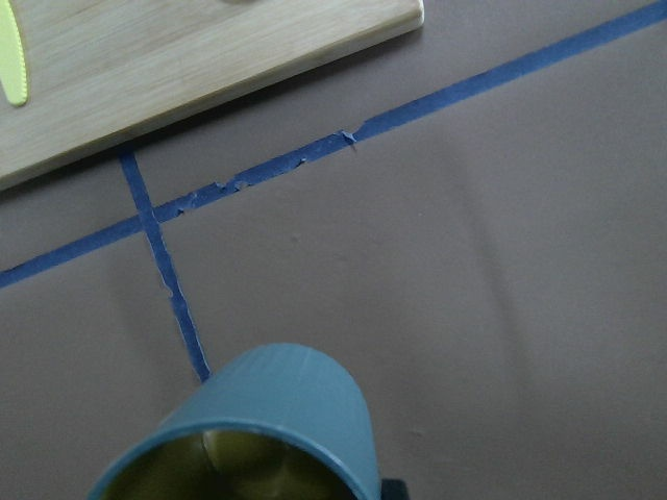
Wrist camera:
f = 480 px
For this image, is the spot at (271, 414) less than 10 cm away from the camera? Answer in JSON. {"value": false}
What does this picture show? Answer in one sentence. A cup sits at the bottom of a view of a grey surface marked with crossing strips of tape, with part of a wooden board and a serrated utensil at the top left.
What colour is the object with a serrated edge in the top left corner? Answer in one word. Yellow
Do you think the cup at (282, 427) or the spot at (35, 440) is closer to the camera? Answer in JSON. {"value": "cup at (282, 427)"}
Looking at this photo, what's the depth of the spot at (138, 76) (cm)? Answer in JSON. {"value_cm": 26.7}
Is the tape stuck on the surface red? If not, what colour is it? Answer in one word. Blue
